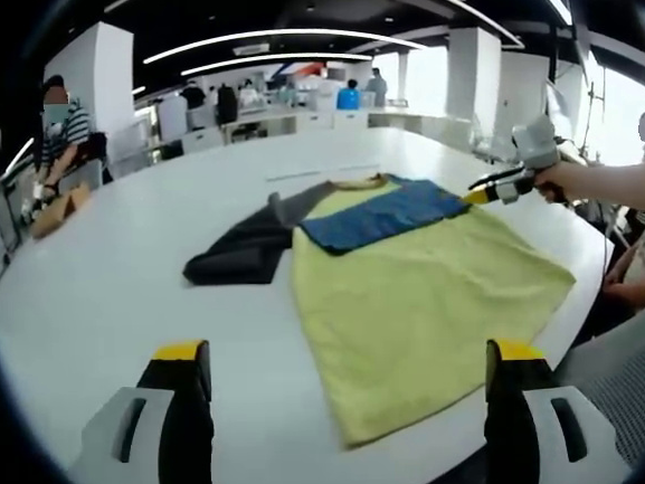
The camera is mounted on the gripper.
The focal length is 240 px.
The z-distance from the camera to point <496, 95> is 272.4 cm.
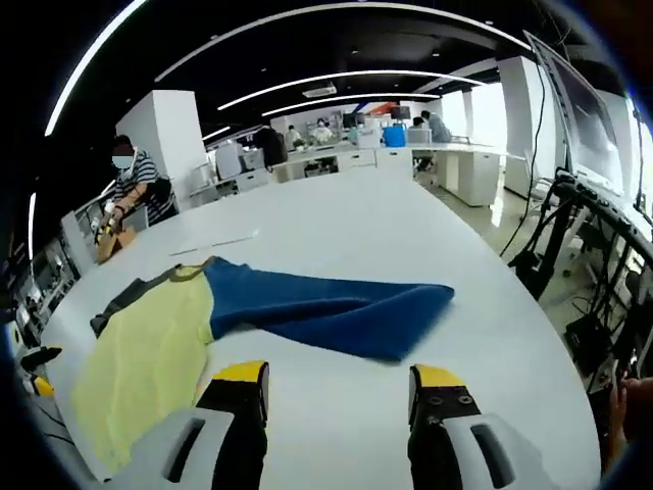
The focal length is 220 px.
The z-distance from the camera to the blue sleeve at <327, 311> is 23.2 cm.
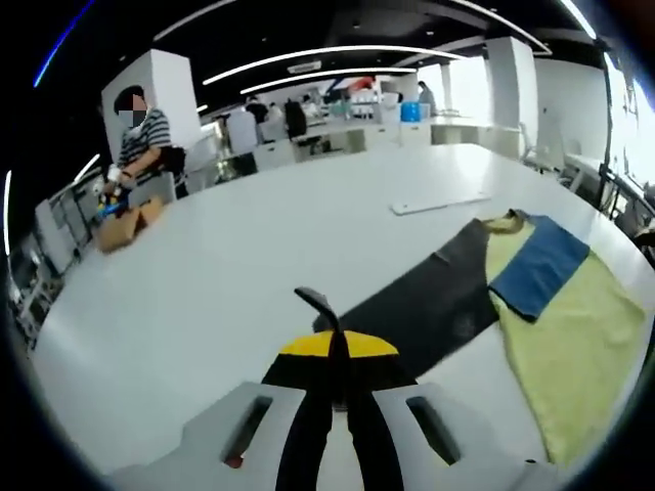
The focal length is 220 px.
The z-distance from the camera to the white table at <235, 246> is 43.2 cm.
